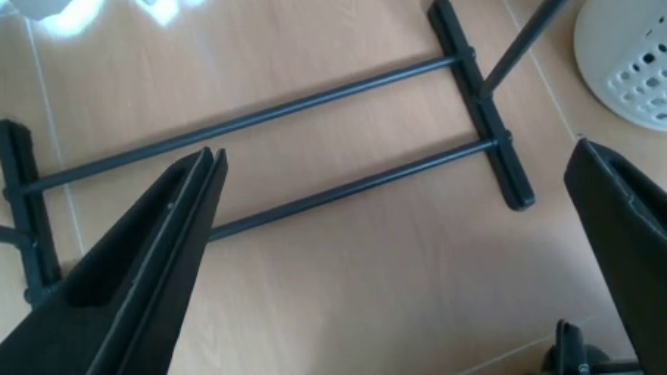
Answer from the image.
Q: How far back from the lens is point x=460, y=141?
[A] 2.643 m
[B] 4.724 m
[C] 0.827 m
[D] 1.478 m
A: [C] 0.827 m
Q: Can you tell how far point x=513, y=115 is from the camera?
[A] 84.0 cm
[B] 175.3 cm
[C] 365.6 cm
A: [A] 84.0 cm
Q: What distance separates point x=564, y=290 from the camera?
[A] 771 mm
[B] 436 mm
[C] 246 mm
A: [A] 771 mm
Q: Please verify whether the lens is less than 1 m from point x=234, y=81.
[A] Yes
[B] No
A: [A] Yes
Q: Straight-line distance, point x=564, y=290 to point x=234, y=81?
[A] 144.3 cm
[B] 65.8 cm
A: [B] 65.8 cm
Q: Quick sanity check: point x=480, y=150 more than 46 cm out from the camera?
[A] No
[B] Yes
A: [B] Yes
